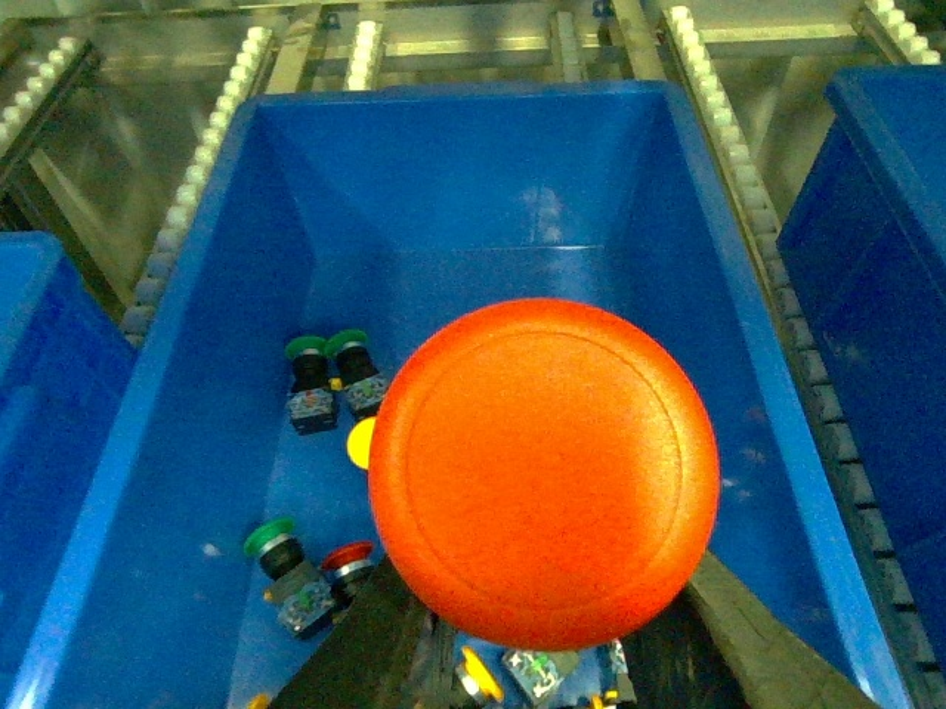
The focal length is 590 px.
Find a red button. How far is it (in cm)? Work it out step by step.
Location: (543, 479)
Opposite edges: (370, 474), (719, 474)
Apparent size = 719 - 370 = 349 px
Real size ~ 3.9 cm
Depth = focal length * real size / apparent size = 590 * 3.9 / 349 = 6.6 cm
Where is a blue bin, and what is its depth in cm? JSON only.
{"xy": [862, 244], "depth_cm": 44.1}
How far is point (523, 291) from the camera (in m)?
0.558
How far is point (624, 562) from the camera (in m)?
0.061
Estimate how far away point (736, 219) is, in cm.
61.3
